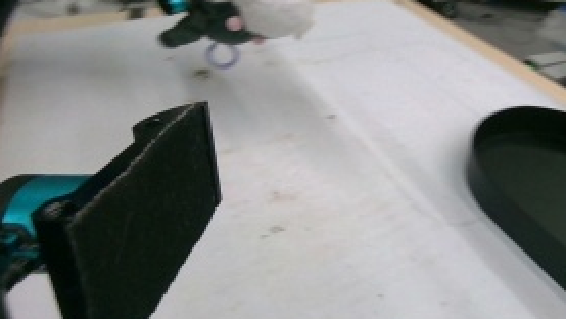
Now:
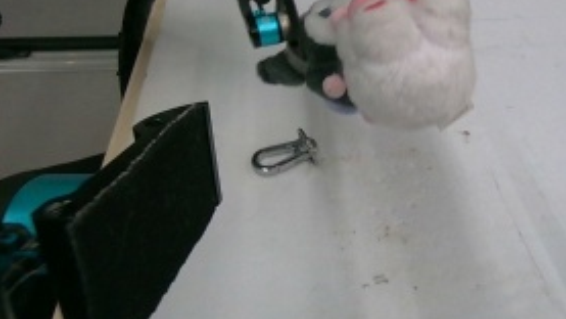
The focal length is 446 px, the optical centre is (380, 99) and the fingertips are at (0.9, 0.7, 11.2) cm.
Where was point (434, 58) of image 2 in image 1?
out of view
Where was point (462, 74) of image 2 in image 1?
out of view
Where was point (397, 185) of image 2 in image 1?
[278, 162]
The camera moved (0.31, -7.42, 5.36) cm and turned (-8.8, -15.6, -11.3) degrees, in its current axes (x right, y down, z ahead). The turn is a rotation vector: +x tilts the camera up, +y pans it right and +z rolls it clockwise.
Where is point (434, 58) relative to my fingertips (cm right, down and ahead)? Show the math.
Match in image 1: out of view, so can't triangulate
Depth by eye ≈ 14.8 cm
Right of the camera = (x - centre x) · depth / focal length = (434 - 380) · 14.8 / 446 = 1.8 cm
Down from the camera = (y - centre y) · depth / focal length = (58 - 99) · 14.8 / 446 = -1.4 cm
Offset = (right, down, depth) - fingertips = (1.8, -1.4, 14.8) - (0.9, 0.7, 11.2) = (0.9, -2.1, 3.6) cm
If I closed now, would that point be between the fingertips? no
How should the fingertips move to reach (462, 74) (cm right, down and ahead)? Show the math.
Match in image 1: out of view, so can't triangulate
Depth by eye ≈ 15.3 cm
Right of the camera = (x - centre x) · depth / focal length = (462 - 380) · 15.3 / 446 = 2.8 cm
Down from the camera = (y - centre y) · depth / focal length = (74 - 99) · 15.3 / 446 = -0.9 cm
Offset = (right, down, depth) - fingertips = (2.8, -0.9, 15.3) - (0.9, 0.7, 11.2) = (1.9, -1.6, 4.1) cm
If I closed now, would that point be between the fingertips? no
